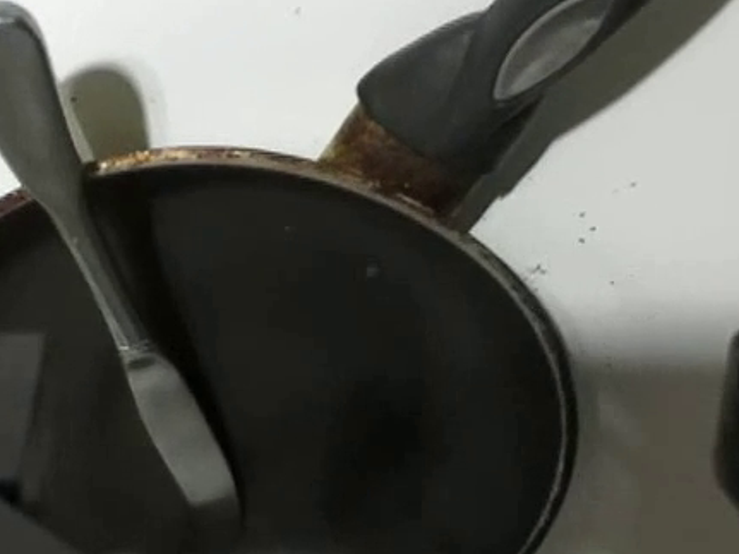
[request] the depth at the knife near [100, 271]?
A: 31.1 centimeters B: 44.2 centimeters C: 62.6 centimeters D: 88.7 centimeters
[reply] A
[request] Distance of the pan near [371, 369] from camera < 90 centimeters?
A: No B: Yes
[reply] B
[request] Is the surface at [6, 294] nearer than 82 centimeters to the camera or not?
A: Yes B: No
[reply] A
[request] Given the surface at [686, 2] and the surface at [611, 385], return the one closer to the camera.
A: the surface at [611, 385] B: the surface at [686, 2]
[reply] B
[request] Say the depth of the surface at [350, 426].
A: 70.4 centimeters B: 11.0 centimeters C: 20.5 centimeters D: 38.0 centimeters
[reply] D
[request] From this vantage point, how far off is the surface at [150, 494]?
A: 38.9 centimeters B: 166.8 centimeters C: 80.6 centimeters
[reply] A
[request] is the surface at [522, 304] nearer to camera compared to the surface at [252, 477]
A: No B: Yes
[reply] B
